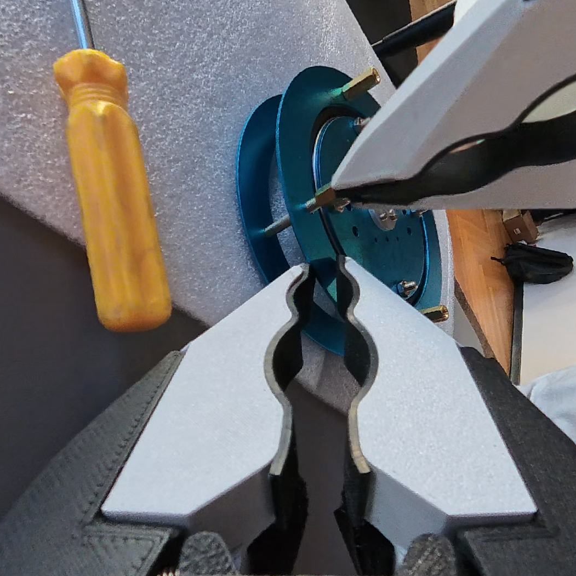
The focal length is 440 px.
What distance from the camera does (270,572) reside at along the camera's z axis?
0.442 feet

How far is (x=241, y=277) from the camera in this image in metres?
0.154

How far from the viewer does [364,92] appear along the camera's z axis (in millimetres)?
198

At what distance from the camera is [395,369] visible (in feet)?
0.288

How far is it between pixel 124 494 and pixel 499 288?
10.731ft

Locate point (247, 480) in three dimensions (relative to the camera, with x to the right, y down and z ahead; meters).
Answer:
(-0.006, 0.030, 0.068)

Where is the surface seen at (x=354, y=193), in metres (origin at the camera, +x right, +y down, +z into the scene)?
(0.021, -0.028, 0.133)

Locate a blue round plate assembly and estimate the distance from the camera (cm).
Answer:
(371,252), 17.5 cm

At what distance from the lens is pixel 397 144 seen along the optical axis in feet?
0.369

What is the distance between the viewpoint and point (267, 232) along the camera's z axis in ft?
0.523

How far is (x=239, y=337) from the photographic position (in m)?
0.101

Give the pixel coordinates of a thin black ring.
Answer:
(321, 231)

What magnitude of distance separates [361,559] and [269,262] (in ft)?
0.391

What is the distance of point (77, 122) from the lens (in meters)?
0.110

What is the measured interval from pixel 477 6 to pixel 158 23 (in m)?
0.104

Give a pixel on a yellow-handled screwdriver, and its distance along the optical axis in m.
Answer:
(115,189), 0.108 m
